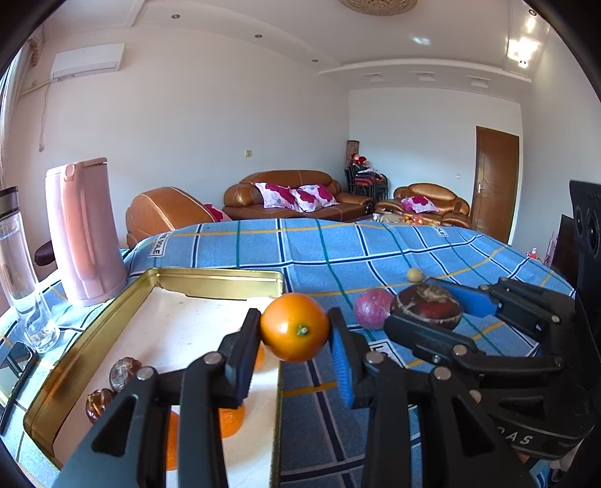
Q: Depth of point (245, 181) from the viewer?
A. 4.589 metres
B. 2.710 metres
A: B. 2.710 metres
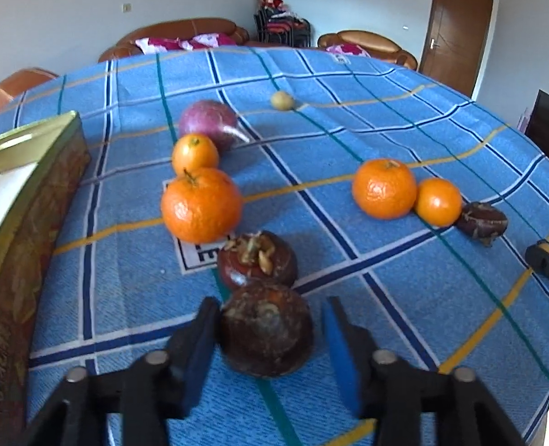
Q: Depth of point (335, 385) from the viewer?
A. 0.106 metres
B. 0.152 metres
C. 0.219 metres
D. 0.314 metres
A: A. 0.106 metres
